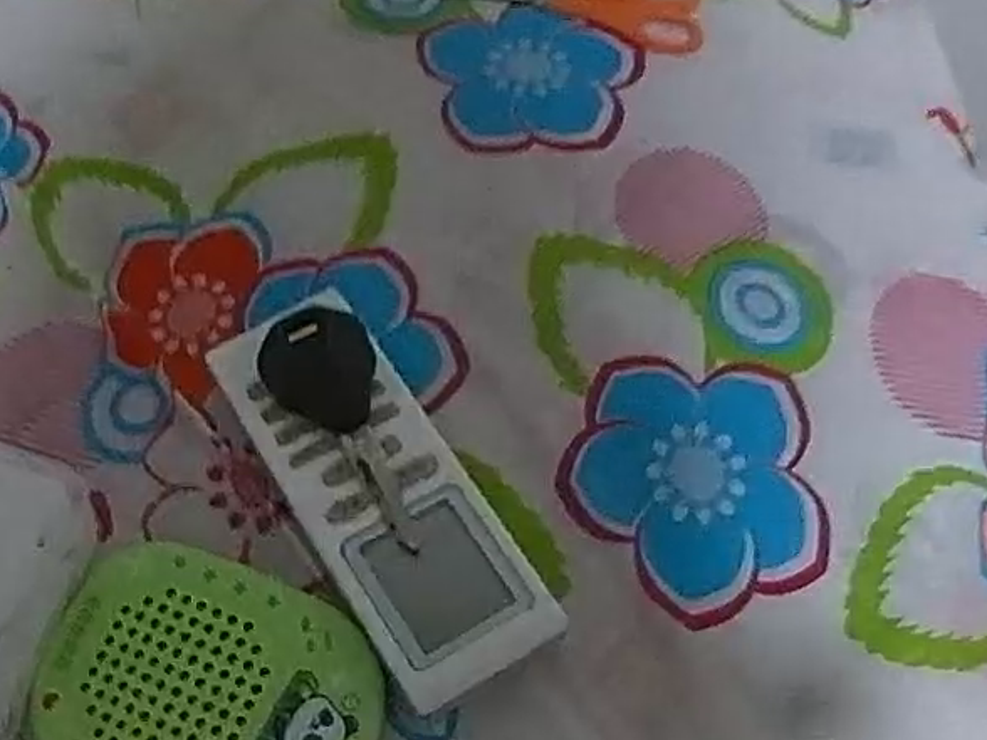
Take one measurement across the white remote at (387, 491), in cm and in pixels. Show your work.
Real size: about 4.4 cm
Edges: (311, 539), (453, 450)
Size in pixels = sqrt((453 - 311)^2 + (539 - 450)^2) = 168 px
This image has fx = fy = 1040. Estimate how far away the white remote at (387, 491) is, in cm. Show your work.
Distance from the camera = focal length * real size / size in pixels = 1040 * 4.4 / 168 = 27.2 cm
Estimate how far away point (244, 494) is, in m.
0.291
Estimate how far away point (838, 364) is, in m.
0.305
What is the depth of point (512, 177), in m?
0.341
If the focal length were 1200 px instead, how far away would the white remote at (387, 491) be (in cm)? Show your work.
Distance from the camera = focal length * real size / size in pixels = 1200 * 4.4 / 168 = 31.4 cm
